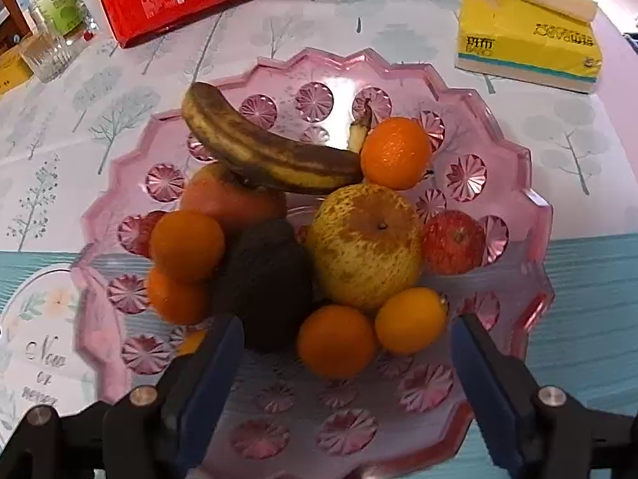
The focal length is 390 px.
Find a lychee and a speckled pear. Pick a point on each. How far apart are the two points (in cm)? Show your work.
Lychee: pixel (452, 241), depth: about 18.0 cm
Speckled pear: pixel (367, 247), depth: about 18.3 cm
Difference in the image plane: about 4.1 cm
Depth difference = 18.3 - 18.0 = 0.3 cm
Distance = sqrt(difference in the image plane^2 + depth difference^2) = sqrt(4.1^2 + 0.3^2) = 4.1 cm
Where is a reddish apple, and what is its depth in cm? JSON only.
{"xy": [232, 200], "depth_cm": 21.0}
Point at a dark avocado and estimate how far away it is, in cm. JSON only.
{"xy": [270, 285], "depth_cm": 17.7}
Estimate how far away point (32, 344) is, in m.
0.24
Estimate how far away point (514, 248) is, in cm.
18.1
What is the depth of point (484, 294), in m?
0.18
